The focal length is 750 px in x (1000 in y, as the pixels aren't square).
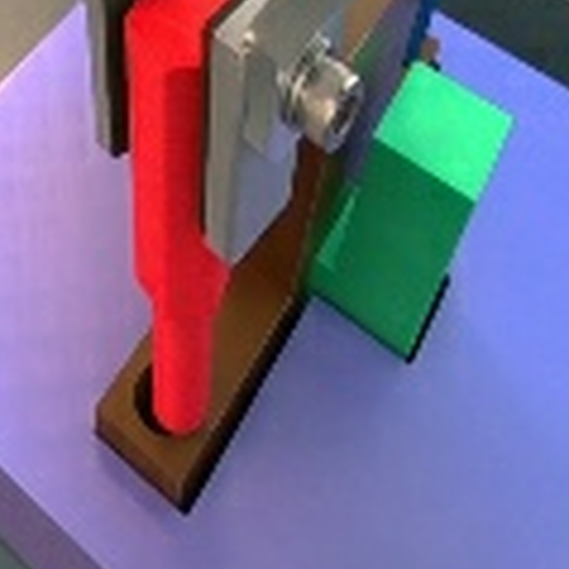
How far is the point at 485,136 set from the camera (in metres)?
0.218

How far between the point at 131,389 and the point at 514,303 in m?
0.132

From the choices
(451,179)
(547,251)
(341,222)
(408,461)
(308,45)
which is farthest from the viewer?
(547,251)

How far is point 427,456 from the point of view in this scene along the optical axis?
232mm

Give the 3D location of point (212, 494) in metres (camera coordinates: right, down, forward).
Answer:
(-0.021, 0.045, 0.212)

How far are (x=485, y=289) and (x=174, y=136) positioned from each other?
0.155 metres

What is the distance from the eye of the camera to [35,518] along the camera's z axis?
0.208 metres

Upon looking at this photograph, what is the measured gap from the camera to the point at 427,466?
23.0 centimetres

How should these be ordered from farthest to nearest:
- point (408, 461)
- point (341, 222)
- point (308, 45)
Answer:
point (341, 222)
point (408, 461)
point (308, 45)

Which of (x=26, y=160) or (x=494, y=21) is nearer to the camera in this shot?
(x=26, y=160)

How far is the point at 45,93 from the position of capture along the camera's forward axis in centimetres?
27.2

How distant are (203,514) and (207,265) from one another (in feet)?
0.214

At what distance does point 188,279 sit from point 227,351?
5.5 cm

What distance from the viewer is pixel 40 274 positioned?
0.234 metres

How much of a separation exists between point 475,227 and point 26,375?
161 mm

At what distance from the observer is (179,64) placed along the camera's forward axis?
13.0 centimetres

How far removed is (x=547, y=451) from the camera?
24.1 cm

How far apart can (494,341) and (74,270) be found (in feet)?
0.453

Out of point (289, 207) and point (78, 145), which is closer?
point (289, 207)

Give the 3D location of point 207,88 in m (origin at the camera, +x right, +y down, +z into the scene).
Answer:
(-0.014, -0.026, 0.134)

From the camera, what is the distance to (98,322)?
230mm

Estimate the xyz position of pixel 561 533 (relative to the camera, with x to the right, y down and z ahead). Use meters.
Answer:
(0.078, 0.054, 0.229)

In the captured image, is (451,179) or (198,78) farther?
(451,179)
